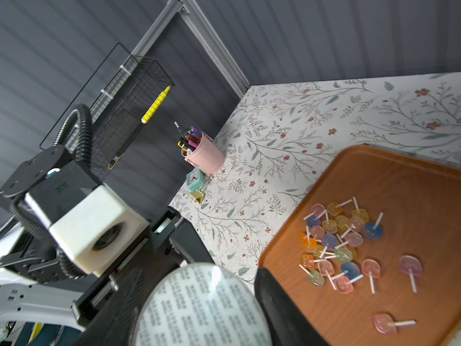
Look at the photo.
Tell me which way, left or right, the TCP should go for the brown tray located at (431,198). Right
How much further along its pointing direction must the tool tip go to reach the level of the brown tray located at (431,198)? Approximately 16.7 cm
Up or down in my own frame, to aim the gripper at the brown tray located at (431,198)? Down
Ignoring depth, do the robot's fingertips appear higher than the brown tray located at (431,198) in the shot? No
